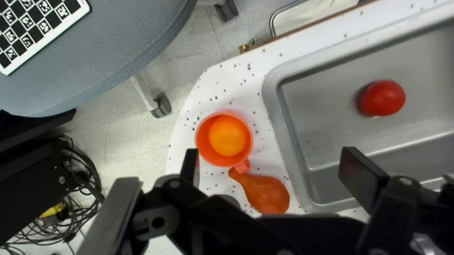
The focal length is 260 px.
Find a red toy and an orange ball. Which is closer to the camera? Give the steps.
Red toy: pixel (383, 97), depth ≈ 28.6 cm
Orange ball: pixel (228, 135), depth ≈ 25.9 cm
Compare the depths: 25.9 < 28.6
Answer: orange ball
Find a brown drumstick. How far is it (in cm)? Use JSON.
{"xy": [267, 195], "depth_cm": 27.0}
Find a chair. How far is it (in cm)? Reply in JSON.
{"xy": [117, 42], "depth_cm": 38.1}
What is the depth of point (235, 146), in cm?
26.0
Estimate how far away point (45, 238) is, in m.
1.141
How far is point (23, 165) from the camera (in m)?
0.793
